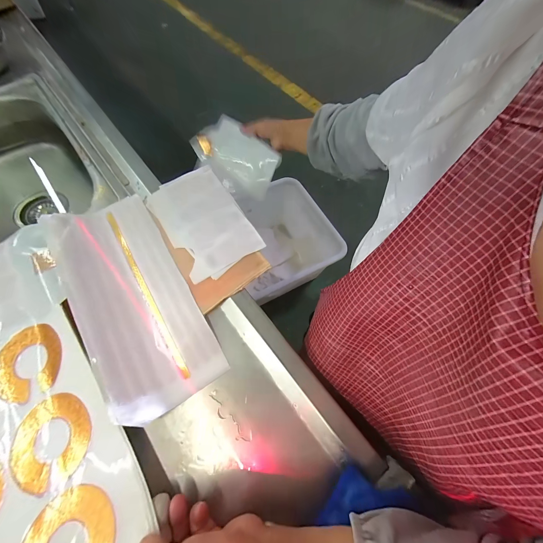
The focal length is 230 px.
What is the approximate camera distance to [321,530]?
19.7cm

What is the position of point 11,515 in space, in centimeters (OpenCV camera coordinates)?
(-25.8, 24.2, 22.7)

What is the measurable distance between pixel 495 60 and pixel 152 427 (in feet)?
1.403

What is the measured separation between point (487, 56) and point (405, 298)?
0.545 ft

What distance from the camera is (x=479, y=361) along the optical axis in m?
0.145

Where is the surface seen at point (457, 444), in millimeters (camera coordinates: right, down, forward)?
(139, 129, 171)

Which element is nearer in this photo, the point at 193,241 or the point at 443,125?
the point at 443,125

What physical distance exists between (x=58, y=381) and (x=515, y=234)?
0.449 metres

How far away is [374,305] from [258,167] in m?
0.519

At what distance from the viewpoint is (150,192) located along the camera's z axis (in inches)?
15.53

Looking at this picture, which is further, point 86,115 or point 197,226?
point 86,115

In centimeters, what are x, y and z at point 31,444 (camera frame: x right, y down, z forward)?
(-26.4, 19.0, 25.2)

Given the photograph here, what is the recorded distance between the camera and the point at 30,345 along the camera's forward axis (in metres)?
0.292

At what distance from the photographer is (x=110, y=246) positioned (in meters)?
0.344

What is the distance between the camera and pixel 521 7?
0.403 feet

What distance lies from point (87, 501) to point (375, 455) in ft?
0.989

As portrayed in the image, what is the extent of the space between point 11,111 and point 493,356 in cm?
88.8

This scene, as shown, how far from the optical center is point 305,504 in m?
0.239

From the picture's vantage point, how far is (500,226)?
14.5 cm

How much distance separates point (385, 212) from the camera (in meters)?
0.229

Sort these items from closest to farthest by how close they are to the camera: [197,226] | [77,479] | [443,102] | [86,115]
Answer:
[443,102] < [77,479] < [197,226] < [86,115]

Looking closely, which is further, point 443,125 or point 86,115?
point 86,115

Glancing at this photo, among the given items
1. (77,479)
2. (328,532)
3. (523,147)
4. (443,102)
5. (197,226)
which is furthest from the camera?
(197,226)
